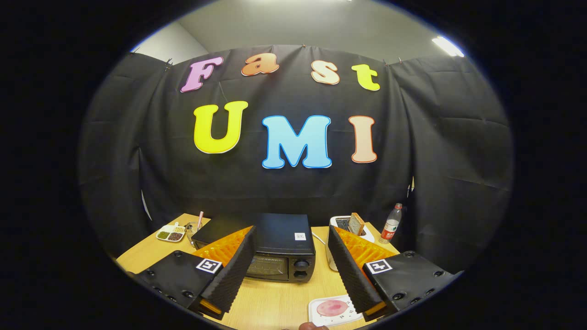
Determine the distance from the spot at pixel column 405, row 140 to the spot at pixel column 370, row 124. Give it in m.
0.266 m
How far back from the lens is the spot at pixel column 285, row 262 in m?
0.306 m
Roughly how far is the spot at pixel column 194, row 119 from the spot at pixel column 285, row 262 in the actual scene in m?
0.895 m
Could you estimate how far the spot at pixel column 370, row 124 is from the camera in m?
0.771 m
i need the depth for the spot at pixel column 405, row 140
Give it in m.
0.745 m
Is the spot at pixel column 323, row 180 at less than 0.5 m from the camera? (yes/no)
No
